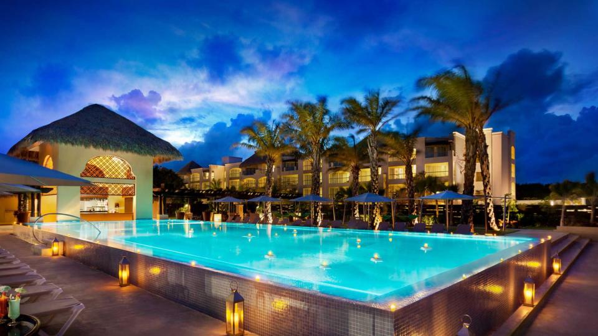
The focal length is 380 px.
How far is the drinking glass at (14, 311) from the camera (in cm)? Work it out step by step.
Edge pixels: (14, 298), (14, 325)
Physical size ≈ 23.8 cm
Apparent size = 325 - 298 = 27 px
Distance from the camera = focal length · physical size / apparent size = 380 · 23.8 / 27 = 335.0 cm
